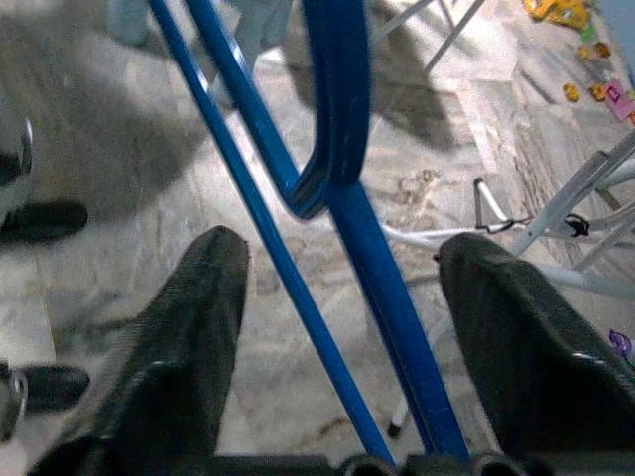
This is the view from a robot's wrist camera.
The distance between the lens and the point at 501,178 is 1257 mm.
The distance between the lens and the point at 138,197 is 769 mm.
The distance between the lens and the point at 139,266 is 732 mm.
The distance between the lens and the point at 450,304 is 100 mm.
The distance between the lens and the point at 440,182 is 1133 mm.
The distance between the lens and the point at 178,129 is 848 mm.
